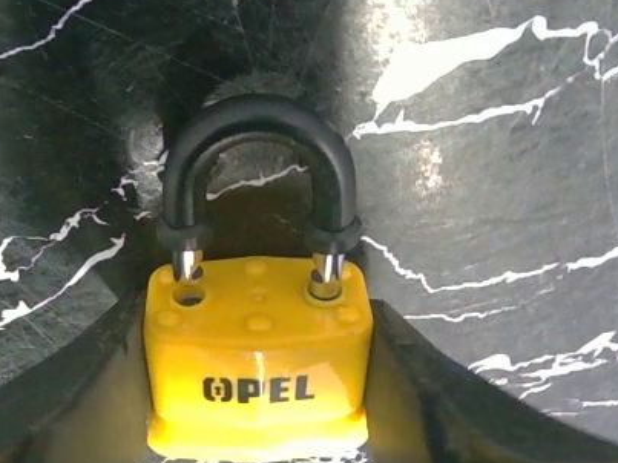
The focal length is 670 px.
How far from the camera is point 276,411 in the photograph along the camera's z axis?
5.10 inches

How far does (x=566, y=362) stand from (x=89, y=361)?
138 millimetres

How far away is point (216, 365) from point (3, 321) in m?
0.06

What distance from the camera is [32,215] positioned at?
0.13 m

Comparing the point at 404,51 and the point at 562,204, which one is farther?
the point at 562,204

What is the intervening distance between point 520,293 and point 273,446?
0.07 metres

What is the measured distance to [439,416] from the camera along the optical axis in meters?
0.08

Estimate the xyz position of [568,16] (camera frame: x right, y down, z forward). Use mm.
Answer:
(44, -36, 114)

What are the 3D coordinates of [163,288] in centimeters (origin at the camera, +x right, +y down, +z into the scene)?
(-2.9, 1.1, 13.1)

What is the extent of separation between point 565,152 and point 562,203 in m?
0.01

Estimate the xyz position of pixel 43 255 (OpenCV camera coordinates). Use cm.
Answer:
(-5.4, 0.5, 13.3)

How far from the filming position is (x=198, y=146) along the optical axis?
110 mm

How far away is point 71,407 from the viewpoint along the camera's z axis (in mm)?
81

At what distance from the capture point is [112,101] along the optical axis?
111mm

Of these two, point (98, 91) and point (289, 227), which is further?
point (289, 227)

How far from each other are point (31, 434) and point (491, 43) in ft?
0.31

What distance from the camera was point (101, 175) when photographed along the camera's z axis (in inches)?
4.79

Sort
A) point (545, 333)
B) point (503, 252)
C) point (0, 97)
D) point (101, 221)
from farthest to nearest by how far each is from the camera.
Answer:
point (545, 333) → point (503, 252) → point (101, 221) → point (0, 97)

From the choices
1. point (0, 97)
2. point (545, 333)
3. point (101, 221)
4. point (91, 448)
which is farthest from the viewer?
point (545, 333)

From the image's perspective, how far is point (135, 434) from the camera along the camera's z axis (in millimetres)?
117

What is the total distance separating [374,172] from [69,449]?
3.06 inches

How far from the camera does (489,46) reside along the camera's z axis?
4.56 inches

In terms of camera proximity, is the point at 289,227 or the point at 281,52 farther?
the point at 289,227
